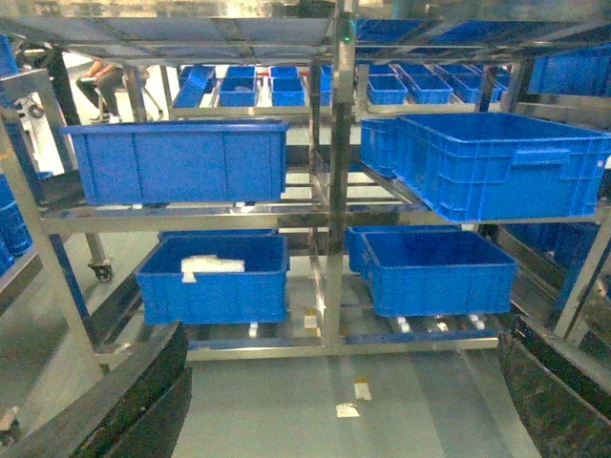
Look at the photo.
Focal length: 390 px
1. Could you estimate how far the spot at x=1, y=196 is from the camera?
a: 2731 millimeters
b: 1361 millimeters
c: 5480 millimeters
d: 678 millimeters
b
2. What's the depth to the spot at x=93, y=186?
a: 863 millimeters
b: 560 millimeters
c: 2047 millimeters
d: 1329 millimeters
a
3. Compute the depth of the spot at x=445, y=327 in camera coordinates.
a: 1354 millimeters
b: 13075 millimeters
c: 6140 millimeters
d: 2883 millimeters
a
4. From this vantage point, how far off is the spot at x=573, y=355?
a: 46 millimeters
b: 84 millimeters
b
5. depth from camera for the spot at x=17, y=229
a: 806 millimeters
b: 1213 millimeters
b
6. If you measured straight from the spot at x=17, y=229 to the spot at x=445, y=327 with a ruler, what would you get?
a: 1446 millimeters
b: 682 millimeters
a
